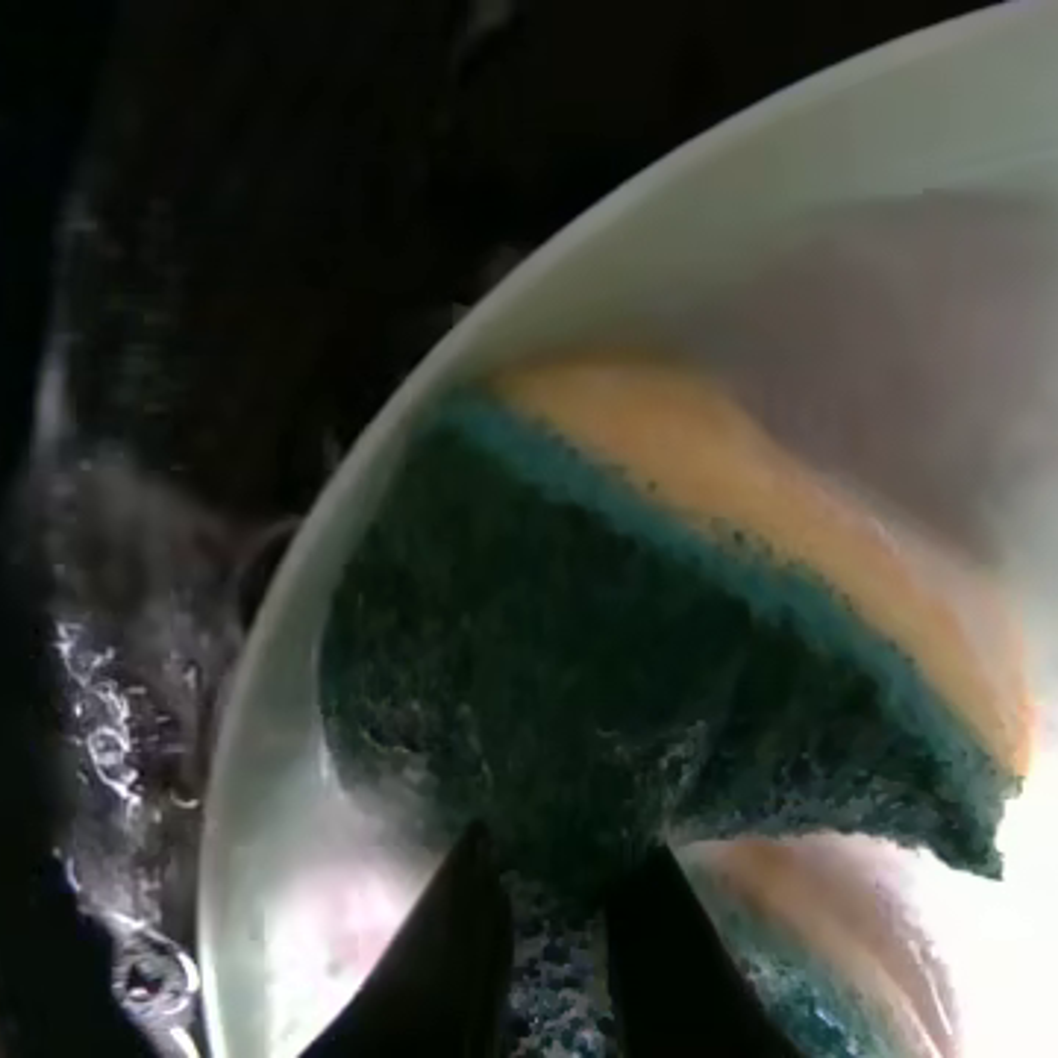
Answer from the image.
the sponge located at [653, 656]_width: 4.7 centimeters
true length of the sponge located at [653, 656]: 7.2 centimeters
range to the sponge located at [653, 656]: 8.8 centimeters
